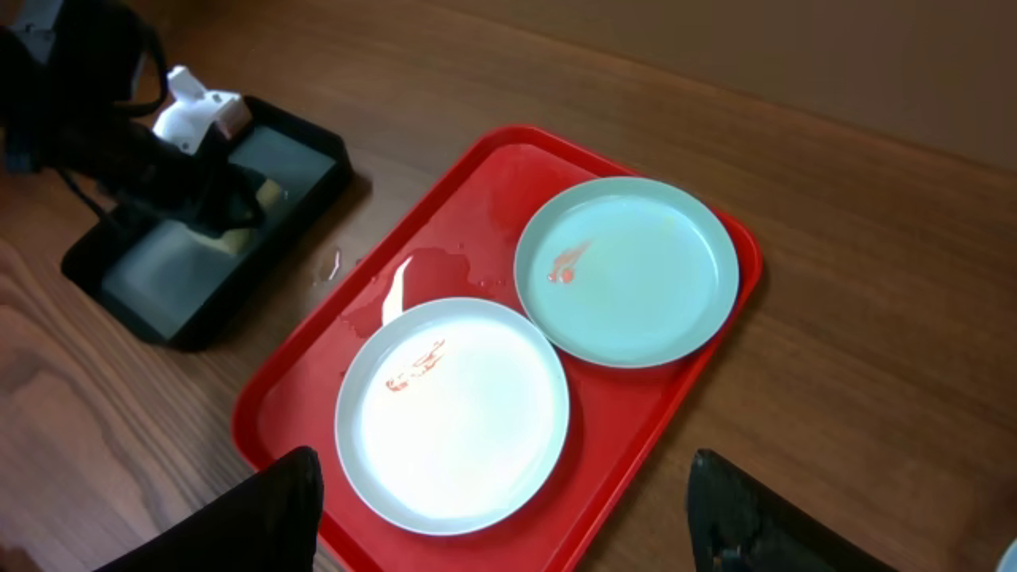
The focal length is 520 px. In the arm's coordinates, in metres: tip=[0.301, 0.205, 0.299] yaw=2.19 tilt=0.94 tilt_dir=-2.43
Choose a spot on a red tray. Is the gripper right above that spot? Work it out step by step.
Red tray: pixel (456, 232)
Where the gripper would land: (555, 542)
Error right in the image: about -0.085 m
Error up in the image: about 0.268 m
Image right, in the arm's axes = (cos(yaw), sin(yaw)) = (cos(2.19), sin(2.19)) = (-0.580, 0.814)
Image up, in the arm's axes = (-sin(yaw), cos(yaw)) = (-0.814, -0.580)
Move = error right * image right + error up * image up = -0.085 * (-0.580, 0.814) + 0.268 * (-0.814, -0.580) = (-0.169, -0.225) m
Goal = tip + move = (0.301, 0.205) + (-0.169, -0.225) = (0.132, -0.020) m
Length of the move = sqrt((-0.169)^2 + (-0.225)^2) = 0.281 m
Lined up (within 0.02 m)? 0.281 >= 0.02, so no
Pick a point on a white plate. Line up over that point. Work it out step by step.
White plate: pixel (453, 391)
Where the gripper would land: (555, 542)
Error right in the image: about -0.079 m
Error up in the image: about 0.110 m
Image right, in the arm's axes = (cos(yaw), sin(yaw)) = (cos(2.19), sin(2.19)) = (-0.580, 0.814)
Image up, in the arm's axes = (-sin(yaw), cos(yaw)) = (-0.814, -0.580)
Move = error right * image right + error up * image up = -0.079 * (-0.580, 0.814) + 0.110 * (-0.814, -0.580) = (-0.044, -0.128) m
Goal = tip + move = (0.301, 0.205) + (-0.044, -0.128) = (0.257, 0.077) m
Length of the move = sqrt((-0.044)^2 + (-0.128)^2) = 0.135 m
Lined up to begin with (within 0.02 m)? 0.135 >= 0.02, so no
